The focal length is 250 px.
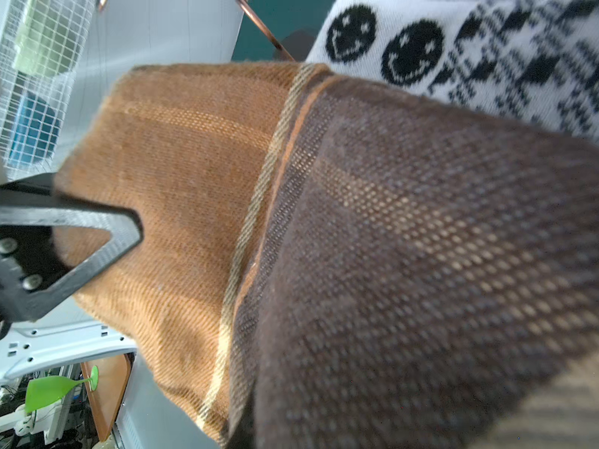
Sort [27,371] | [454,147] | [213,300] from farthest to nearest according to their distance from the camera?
1. [27,371]
2. [213,300]
3. [454,147]

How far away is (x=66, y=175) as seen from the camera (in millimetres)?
119

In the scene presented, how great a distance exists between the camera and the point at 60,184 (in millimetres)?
119

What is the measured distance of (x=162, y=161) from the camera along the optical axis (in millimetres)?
126

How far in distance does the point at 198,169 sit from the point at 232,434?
0.337 ft

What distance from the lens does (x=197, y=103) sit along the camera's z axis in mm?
126

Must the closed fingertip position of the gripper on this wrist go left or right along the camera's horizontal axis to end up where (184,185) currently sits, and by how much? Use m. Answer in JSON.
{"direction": "left", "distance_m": 0.051}

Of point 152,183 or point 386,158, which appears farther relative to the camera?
point 152,183

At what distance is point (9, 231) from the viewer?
0.109 metres

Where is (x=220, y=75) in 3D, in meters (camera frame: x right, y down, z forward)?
(-0.040, -0.070, 0.123)

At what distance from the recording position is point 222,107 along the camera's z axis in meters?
0.121

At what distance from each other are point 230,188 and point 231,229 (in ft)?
0.062

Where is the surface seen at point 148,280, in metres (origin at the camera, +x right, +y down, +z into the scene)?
(-0.075, 0.026, 0.118)

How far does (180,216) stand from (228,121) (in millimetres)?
50

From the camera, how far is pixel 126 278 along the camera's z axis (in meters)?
0.123

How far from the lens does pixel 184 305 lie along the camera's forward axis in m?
0.113

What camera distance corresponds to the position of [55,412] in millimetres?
955

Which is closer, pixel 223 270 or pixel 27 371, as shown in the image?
pixel 223 270

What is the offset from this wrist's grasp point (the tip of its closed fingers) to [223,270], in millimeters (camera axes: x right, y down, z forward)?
(-28, -30, 19)

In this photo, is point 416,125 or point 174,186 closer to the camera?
point 416,125

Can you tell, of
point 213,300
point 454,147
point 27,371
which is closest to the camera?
point 454,147

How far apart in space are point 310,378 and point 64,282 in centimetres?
13.7

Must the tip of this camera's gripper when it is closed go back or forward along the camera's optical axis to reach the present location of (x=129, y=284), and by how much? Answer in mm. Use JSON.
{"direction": "forward", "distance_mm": 27}

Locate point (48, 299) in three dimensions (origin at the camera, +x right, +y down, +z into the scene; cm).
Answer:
(-13.0, 3.6, 11.9)

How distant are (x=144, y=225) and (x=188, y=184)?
0.030 metres

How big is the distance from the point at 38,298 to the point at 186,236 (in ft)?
0.267

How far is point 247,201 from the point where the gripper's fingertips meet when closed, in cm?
6.5
